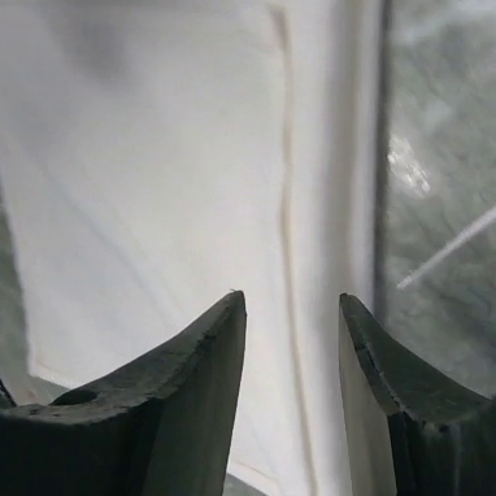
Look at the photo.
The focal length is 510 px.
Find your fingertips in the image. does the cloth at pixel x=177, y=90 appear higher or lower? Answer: higher
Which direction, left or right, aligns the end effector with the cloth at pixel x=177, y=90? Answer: left
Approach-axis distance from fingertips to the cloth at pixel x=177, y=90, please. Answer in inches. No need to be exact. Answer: ~4 in
